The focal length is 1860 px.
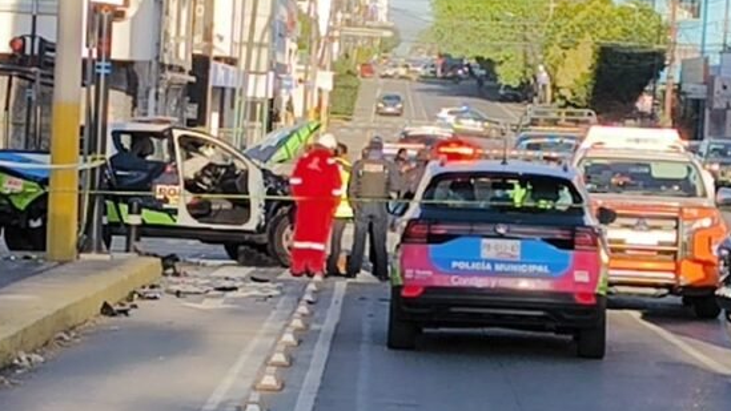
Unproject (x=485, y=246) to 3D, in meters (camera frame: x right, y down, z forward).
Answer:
(0.97, 0.34, 15.06)

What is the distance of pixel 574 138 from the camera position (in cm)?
3911

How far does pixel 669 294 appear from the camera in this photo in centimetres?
2049

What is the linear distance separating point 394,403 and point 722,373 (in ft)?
12.3

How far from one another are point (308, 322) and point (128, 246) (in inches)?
255

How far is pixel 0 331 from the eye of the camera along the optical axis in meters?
13.6

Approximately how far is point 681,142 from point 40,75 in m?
16.0

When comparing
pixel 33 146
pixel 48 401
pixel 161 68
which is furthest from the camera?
pixel 161 68

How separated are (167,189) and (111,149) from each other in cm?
108

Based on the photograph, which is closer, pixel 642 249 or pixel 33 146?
pixel 642 249

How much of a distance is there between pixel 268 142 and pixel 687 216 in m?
14.1

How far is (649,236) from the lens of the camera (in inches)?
753

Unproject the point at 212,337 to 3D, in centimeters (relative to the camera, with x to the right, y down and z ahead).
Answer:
(-132, 114, 1611)

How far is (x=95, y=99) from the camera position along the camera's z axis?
22.1 metres

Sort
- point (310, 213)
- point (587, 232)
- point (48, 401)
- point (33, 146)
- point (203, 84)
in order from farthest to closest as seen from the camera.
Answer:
point (203, 84) → point (33, 146) → point (310, 213) → point (587, 232) → point (48, 401)

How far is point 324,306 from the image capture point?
19594 mm

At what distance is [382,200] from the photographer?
900 inches

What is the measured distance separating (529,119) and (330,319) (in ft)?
125

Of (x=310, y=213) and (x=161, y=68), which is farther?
(x=161, y=68)

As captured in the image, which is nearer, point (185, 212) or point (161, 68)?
point (185, 212)

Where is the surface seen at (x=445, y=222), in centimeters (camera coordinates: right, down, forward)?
(66, 14, 1527)

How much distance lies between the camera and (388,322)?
57.9ft

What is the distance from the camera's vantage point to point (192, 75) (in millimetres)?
58988
